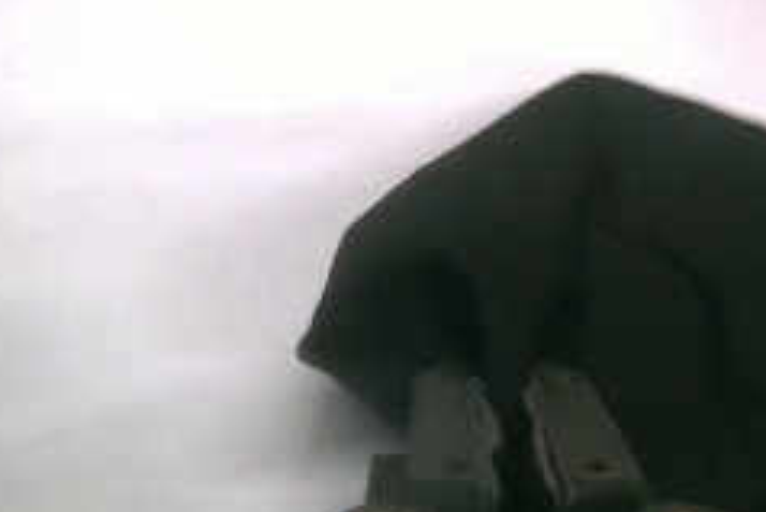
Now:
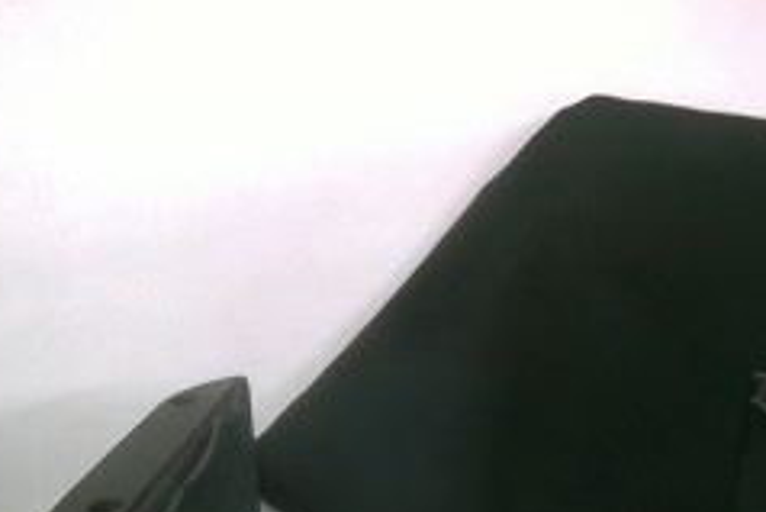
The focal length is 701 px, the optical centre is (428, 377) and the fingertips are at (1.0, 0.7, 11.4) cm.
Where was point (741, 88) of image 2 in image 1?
[741, 93]
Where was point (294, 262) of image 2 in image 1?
[282, 197]
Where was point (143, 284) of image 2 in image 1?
[120, 198]
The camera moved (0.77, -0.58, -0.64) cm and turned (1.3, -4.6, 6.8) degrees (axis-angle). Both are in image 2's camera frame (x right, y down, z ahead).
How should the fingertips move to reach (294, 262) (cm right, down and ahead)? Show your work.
Same point in image 1: (282, 197)
Lens distortion: small
Without the rotation = (282, 197) rotated by (-1.3, 4.6, -6.8) degrees = (322, 231)
Parallax in y = 231 - 262 = -31 px
Pixels from centre = 231 - 377 = -146 px
Depth = (focal length · move down - pixels from centre · move ahead) / parallax = (701 · (-0.58) - (-146) · (-0.64)) / (-31) = (-406.58 - 93.44) / (-31) = -500.02 / (-31) = 16.1 cm
Right of the camera = (x - centre x) · depth / focal length = (294 - 428) · 16.1 / 701 = -3.1 cm
Down from the camera = (y - centre y) · depth / focal length = (262 - 377) · 16.1 / 701 = -2.6 cm
Offset = (right, down, depth) - fingertips = (-3.1, -2.6, 16.1) - (1.0, 0.7, 11.4) = (-4.1, -3.3, 4.7) cm
Between the fingers? no
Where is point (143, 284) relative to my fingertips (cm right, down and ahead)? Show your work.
Same point in image 1: (120, 198)
Lens distortion: small
Without the rotation = (120, 198) rotated by (-1.3, 4.6, -6.8) degrees = (169, 253)
Parallax in y = 253 - 284 = -31 px
Pixels from centre = 253 - 377 = -124 px
Depth = (focal length · move down - pixels from centre · move ahead) / parallax = (701 · (-0.58) - (-124) · (-0.64)) / (-31) = (-406.58 - 79.36) / (-31) = -485.94 / (-31) = 15.7 cm
Right of the camera = (x - centre x) · depth / focal length = (143 - 428) · 15.7 / 701 = -6.4 cm
Down from the camera = (y - centre y) · depth / focal length = (284 - 377) · 15.7 / 701 = -2.1 cm
Offset = (right, down, depth) - fingertips = (-6.4, -2.1, 15.7) - (1.0, 0.7, 11.4) = (-7.4, -2.8, 4.3) cm
Between the fingers? no
